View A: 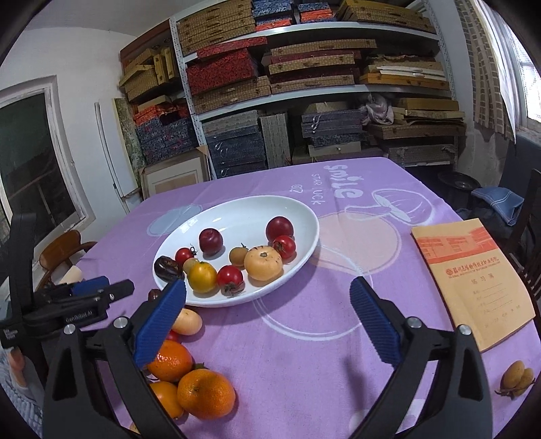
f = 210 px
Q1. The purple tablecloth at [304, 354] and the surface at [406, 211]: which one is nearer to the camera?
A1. purple tablecloth at [304, 354]

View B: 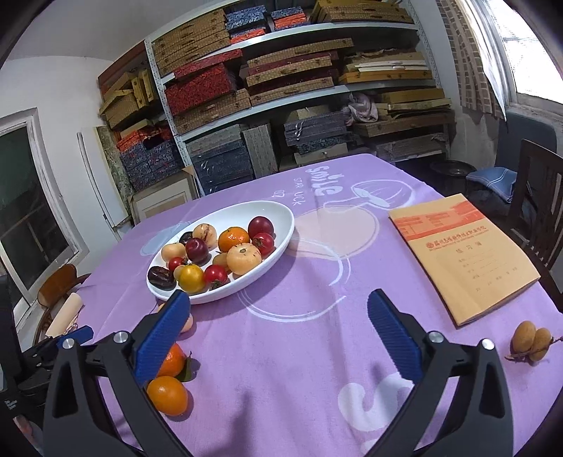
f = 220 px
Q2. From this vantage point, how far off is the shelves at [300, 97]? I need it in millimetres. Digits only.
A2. 1138

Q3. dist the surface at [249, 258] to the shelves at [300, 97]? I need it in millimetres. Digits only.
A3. 1237

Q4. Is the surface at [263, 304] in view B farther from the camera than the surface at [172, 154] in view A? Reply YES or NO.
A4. NO

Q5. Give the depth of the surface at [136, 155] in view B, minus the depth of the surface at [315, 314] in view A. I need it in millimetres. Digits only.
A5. 1191

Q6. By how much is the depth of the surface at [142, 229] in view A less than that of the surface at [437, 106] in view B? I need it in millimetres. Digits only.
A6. 444

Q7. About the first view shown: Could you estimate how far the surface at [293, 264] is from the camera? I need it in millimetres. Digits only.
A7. 255

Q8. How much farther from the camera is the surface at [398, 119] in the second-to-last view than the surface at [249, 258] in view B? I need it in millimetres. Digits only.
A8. 761

